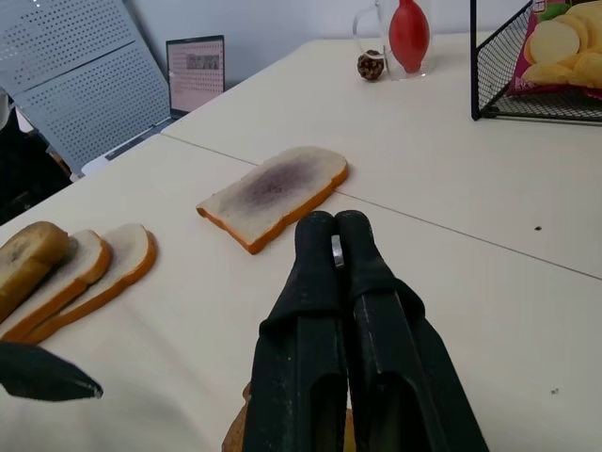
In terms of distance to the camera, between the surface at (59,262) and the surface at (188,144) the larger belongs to the surface at (188,144).
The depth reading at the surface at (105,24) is 1.346 m.
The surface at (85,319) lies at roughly 0.326 m from the camera.
